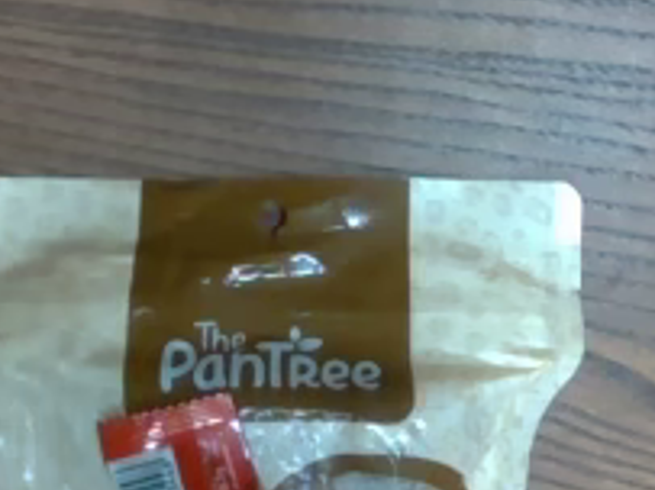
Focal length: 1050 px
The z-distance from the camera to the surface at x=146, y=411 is 9.7in.
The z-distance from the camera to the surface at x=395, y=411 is 9.9in.
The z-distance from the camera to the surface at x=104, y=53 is 10.7in.
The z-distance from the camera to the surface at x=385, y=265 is 10.4in.
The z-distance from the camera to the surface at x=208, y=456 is 9.7in.
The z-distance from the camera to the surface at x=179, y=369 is 9.9in.
